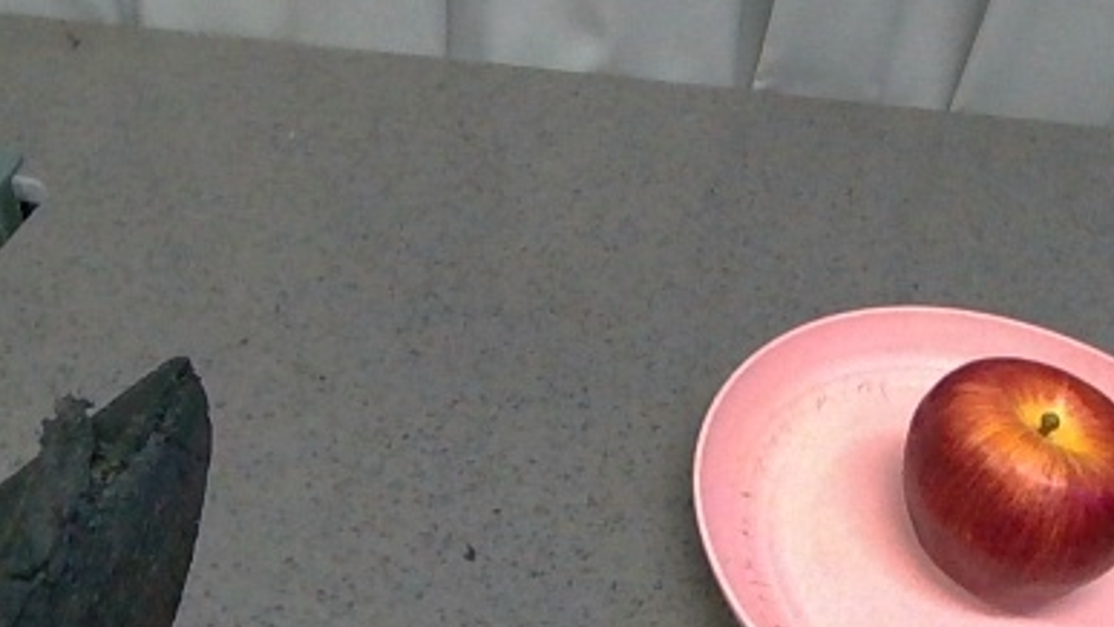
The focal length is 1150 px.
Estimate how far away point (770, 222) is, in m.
0.62
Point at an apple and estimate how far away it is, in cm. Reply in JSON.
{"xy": [1023, 461], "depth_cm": 38.0}
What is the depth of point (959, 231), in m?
0.62
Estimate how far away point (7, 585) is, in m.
0.07
